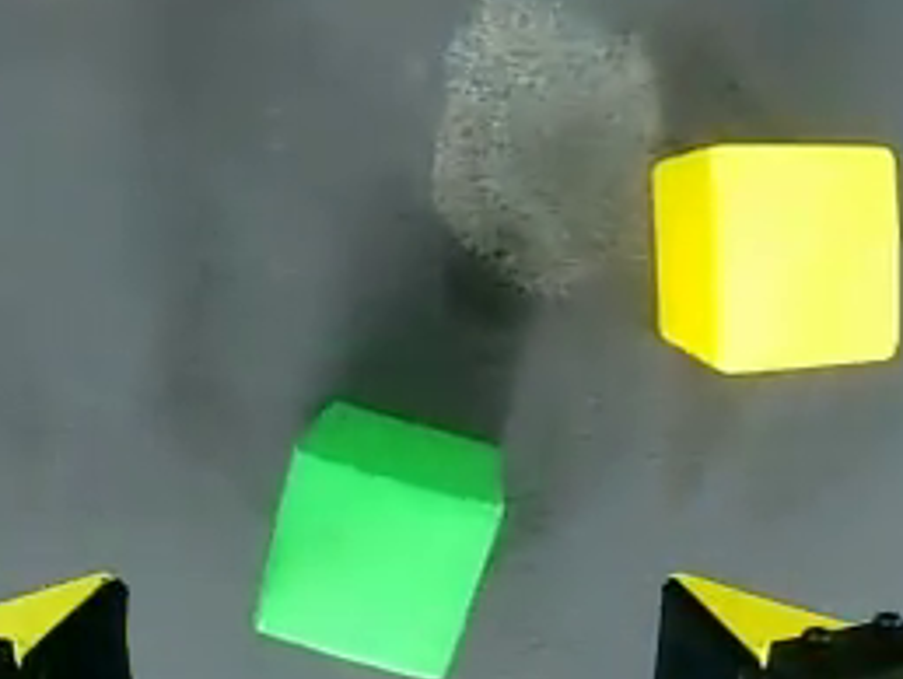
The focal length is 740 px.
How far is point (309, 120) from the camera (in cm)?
11.4
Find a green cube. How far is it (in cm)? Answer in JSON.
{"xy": [379, 537], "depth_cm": 9.2}
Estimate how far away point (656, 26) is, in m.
0.108
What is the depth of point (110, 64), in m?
0.114
